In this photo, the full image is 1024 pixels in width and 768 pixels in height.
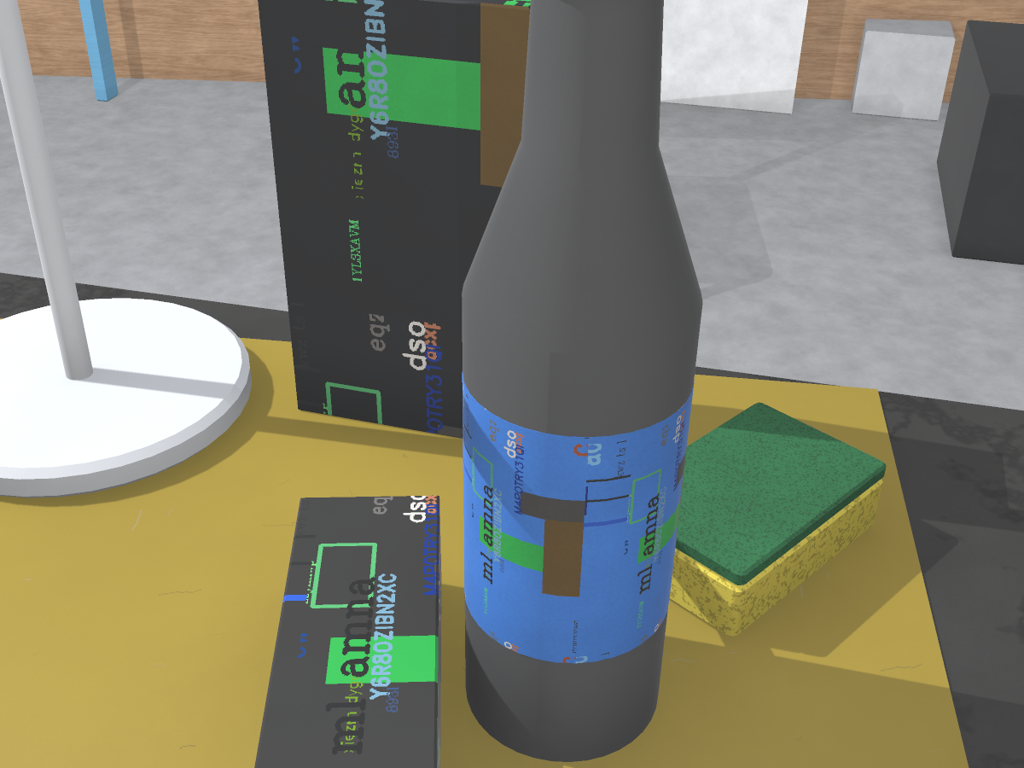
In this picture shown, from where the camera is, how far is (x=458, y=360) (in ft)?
1.51

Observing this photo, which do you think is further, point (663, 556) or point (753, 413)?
point (753, 413)

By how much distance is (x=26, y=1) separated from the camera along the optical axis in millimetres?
3135

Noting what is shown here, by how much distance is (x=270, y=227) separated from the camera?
243.4cm

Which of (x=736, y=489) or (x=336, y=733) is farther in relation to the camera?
(x=736, y=489)

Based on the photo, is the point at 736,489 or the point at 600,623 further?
the point at 736,489

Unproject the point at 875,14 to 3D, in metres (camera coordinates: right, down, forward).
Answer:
(0.934, -0.950, 3.045)

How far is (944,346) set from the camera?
206.2 cm

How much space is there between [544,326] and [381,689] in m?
0.11

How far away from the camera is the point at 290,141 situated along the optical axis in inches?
17.01

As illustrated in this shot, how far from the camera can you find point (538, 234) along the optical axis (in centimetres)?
26.8

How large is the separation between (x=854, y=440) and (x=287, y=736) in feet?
0.91

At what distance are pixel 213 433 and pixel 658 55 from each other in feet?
0.91

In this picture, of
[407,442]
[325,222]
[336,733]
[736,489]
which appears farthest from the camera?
[407,442]

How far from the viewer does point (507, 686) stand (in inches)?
13.20

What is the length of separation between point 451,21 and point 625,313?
167mm

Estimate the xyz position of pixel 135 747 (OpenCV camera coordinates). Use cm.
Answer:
(-11.0, 10.6, 34.7)

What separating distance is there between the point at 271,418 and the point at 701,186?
226.6cm

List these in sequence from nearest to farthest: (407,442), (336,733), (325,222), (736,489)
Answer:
(336,733), (736,489), (325,222), (407,442)

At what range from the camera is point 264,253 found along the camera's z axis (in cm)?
233.0

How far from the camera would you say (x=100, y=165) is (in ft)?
8.87

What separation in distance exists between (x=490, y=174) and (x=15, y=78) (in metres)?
0.17

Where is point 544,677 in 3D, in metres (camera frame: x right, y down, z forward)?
(0.009, 0.081, 0.327)
